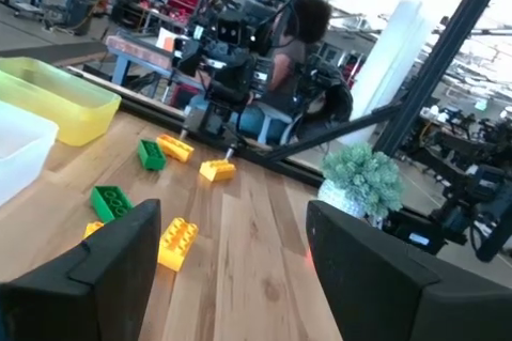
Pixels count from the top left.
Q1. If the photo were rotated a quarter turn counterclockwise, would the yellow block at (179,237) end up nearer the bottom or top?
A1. bottom

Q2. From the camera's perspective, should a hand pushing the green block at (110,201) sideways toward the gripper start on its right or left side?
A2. left

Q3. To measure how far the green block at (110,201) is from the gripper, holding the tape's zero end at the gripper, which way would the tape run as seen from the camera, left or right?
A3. left

